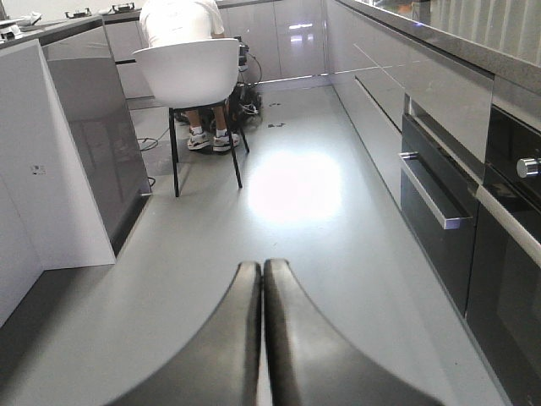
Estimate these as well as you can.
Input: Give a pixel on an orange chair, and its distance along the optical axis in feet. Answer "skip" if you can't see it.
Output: skip
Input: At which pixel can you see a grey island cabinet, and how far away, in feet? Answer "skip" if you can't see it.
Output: (94, 127), 5.5 feet
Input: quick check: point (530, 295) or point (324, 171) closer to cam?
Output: Point (530, 295).
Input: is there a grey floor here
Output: Yes.
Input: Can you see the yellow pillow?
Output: No.
